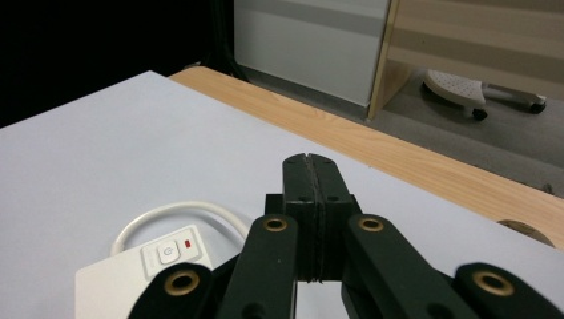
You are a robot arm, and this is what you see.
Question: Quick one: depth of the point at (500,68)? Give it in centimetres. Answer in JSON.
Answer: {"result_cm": 109.8}

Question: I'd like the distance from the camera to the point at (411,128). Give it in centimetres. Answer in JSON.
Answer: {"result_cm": 141.7}

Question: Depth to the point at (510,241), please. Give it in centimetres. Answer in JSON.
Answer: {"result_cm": 23.9}

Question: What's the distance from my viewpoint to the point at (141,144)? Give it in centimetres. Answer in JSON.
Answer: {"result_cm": 34.0}

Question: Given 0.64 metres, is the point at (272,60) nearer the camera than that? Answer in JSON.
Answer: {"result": false}

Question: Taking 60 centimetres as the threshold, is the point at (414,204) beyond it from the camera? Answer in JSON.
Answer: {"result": false}

